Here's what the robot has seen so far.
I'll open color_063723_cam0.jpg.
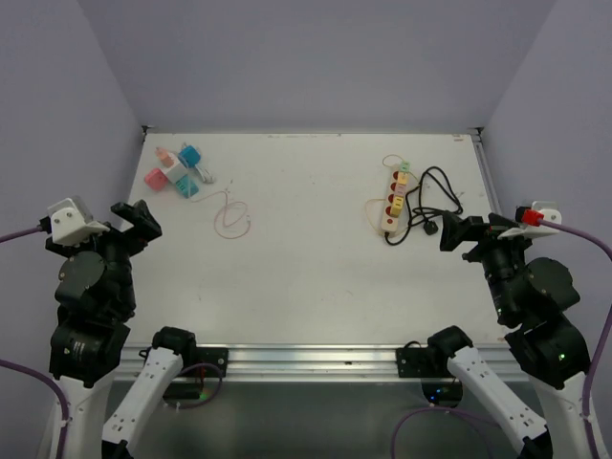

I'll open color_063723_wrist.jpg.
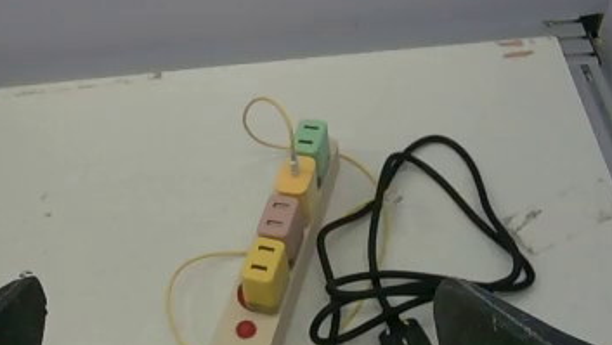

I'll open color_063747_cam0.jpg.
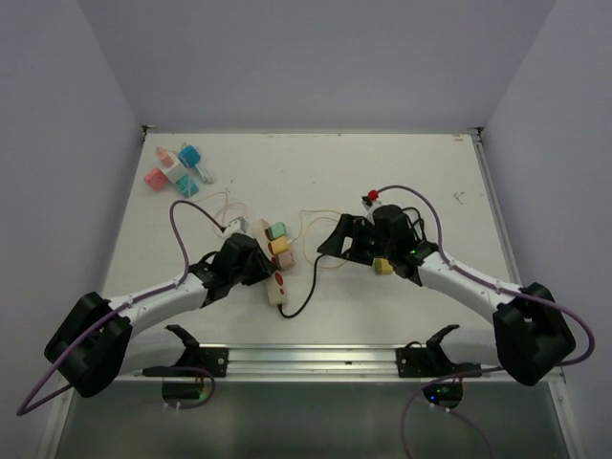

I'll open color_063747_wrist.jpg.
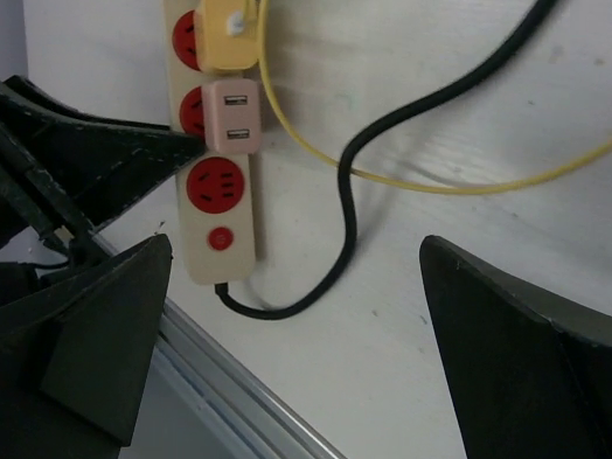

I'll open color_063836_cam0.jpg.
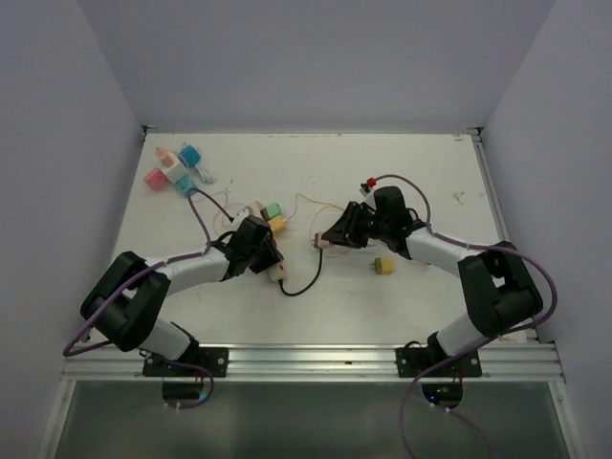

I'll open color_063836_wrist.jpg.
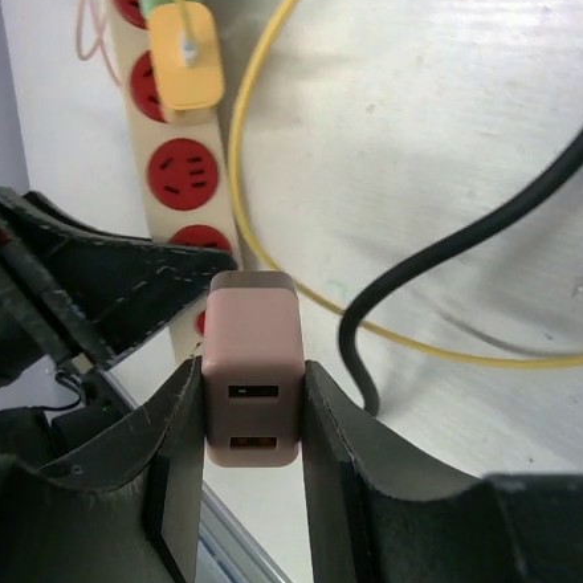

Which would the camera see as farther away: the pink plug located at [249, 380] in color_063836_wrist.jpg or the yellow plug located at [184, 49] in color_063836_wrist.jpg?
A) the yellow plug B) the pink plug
A
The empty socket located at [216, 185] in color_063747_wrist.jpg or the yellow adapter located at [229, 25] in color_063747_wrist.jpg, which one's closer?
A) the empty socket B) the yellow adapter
B
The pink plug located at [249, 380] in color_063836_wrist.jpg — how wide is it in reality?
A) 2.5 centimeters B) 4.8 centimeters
A
